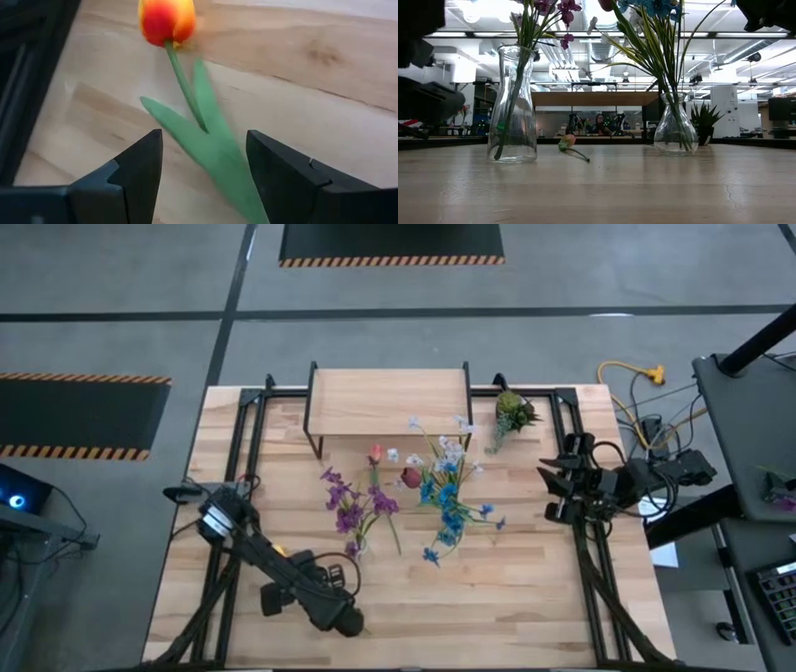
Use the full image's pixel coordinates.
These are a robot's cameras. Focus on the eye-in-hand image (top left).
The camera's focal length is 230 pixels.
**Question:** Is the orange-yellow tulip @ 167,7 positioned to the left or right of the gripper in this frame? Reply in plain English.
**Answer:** Aligning the TCP with the orange-yellow tulip @ 167,7 requires a shift to the left.

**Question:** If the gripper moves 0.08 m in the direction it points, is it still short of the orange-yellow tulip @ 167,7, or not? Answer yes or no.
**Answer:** no

